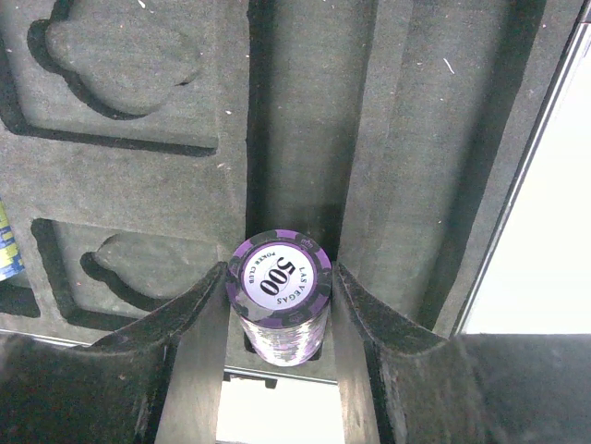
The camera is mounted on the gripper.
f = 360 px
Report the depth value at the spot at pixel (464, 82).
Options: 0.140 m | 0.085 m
0.140 m
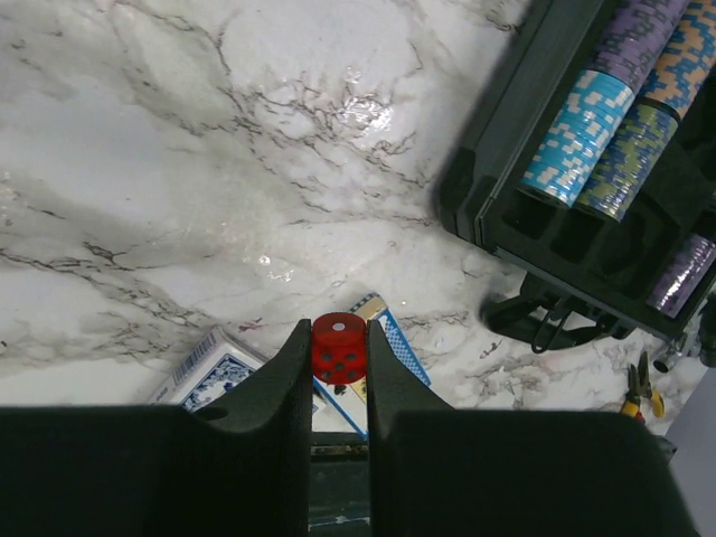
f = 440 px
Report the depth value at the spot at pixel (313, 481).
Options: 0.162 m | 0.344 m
0.344 m
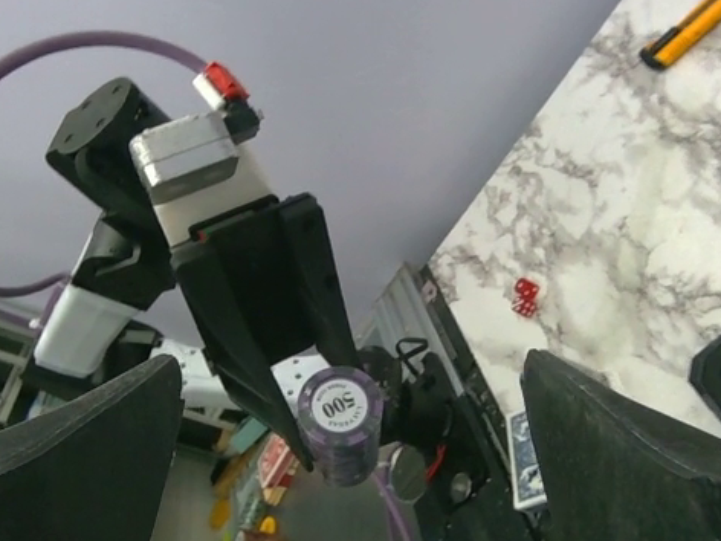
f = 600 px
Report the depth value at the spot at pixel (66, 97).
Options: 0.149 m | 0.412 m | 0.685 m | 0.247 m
0.685 m
